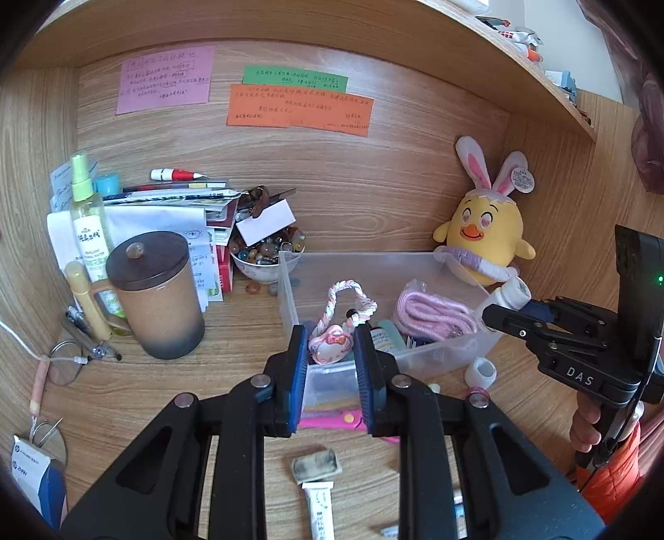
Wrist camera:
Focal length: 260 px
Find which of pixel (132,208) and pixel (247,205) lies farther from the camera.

pixel (247,205)

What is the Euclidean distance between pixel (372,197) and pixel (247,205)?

0.214 m

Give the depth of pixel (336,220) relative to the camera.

0.428 m

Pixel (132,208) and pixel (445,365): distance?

0.372 m

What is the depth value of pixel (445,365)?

0.254 m

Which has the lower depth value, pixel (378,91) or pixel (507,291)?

pixel (507,291)

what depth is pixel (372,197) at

0.425 m

